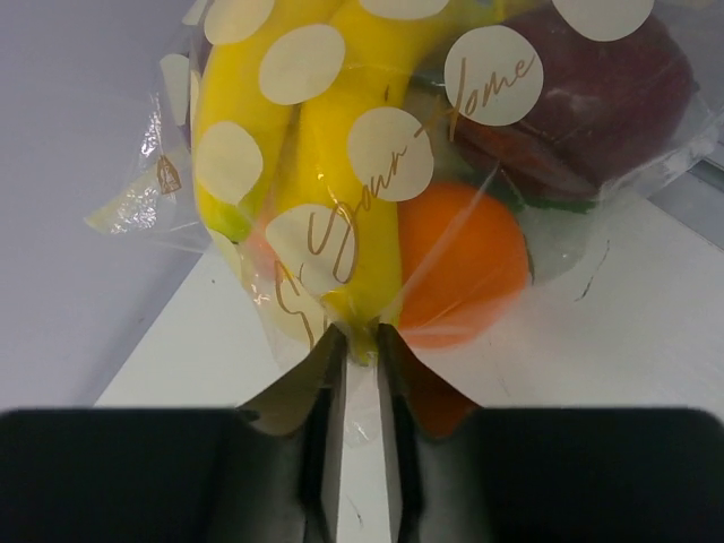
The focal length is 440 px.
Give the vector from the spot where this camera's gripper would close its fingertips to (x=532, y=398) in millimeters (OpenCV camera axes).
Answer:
(81, 39, 62)

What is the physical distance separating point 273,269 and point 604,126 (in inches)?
4.62

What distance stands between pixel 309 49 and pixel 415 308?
0.090m

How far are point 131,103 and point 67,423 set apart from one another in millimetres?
270

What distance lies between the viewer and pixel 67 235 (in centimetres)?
28.3

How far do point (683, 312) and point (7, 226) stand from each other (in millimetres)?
355

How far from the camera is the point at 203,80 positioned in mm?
154

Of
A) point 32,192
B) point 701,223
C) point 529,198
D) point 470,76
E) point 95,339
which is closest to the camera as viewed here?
point 470,76

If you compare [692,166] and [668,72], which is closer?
[668,72]

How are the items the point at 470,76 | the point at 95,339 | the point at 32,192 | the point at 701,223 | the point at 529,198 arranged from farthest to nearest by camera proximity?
the point at 95,339, the point at 32,192, the point at 701,223, the point at 529,198, the point at 470,76

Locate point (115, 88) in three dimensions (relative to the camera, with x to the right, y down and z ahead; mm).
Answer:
(-138, -104, 242)

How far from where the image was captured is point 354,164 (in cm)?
13.6

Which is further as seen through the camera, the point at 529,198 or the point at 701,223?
the point at 701,223

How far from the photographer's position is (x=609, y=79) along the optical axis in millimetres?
135

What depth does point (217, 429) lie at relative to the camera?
3.4 cm

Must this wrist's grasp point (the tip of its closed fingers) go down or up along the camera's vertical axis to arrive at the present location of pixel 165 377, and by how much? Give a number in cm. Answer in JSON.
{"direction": "down", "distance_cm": 6.0}

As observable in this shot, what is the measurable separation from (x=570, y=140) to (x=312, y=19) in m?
0.091

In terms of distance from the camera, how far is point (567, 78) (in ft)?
0.437

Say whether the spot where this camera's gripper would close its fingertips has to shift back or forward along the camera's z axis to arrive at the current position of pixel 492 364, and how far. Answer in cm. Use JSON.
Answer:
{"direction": "forward", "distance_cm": 7.3}

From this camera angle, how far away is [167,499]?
0.030 metres

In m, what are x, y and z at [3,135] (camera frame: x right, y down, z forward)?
(-0.186, -0.072, 0.225)

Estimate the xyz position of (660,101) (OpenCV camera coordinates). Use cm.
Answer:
(9.6, -5.7, 14.2)

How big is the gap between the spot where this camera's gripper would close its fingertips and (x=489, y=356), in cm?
10.1

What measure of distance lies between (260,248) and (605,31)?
127 mm

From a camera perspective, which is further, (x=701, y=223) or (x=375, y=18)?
(x=701, y=223)

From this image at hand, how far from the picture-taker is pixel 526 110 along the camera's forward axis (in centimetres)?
13.5

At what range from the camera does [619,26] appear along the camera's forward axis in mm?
132
